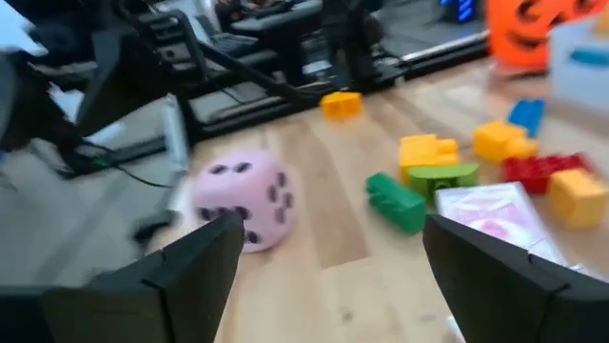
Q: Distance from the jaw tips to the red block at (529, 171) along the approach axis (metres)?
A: Still 0.163 metres.
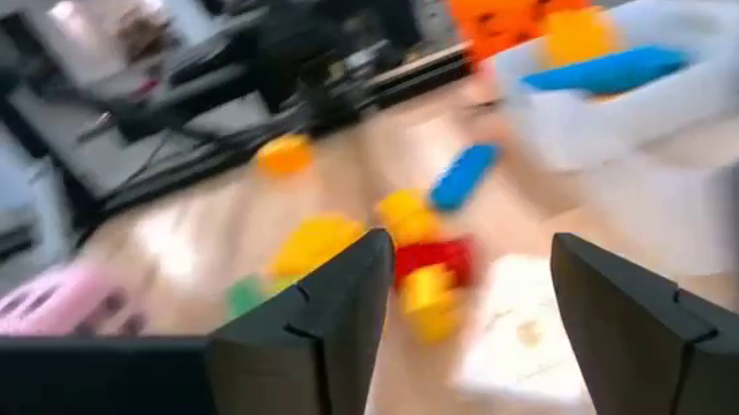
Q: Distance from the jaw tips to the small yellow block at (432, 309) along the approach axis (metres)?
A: Still 0.122 metres.
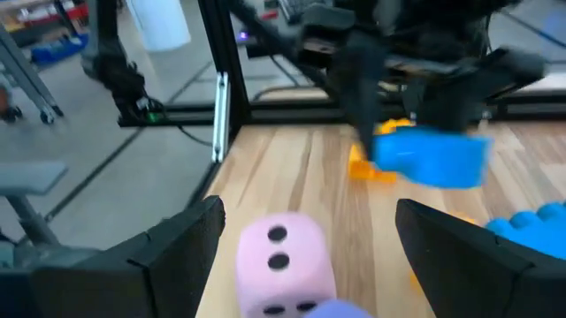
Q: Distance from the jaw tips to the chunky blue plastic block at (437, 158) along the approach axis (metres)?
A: Still 0.078 metres.
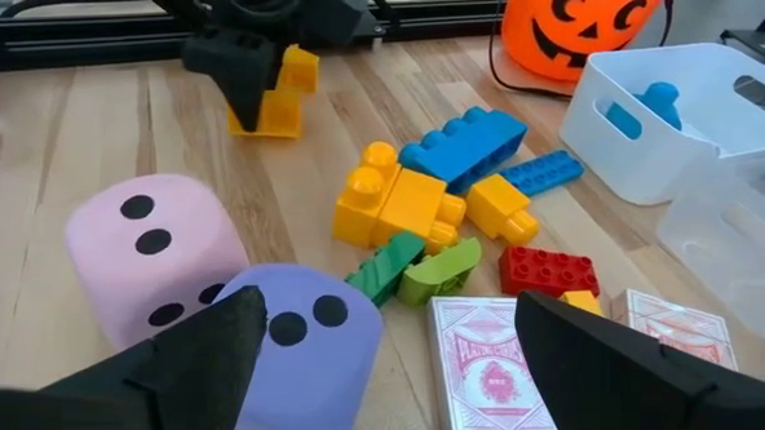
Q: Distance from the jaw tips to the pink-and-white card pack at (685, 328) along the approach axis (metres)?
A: Still 0.147 metres.
